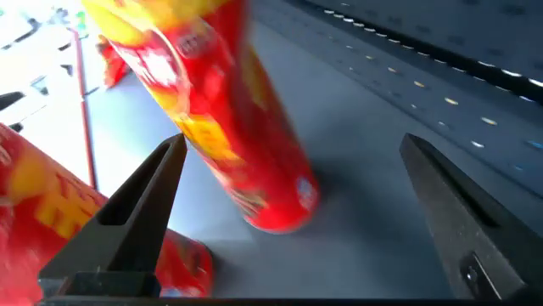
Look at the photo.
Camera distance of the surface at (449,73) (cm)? 18.3cm.
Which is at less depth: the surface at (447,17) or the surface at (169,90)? The surface at (169,90).
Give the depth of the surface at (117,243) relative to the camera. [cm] 7.0cm.
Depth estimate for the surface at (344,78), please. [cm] 28.3cm.
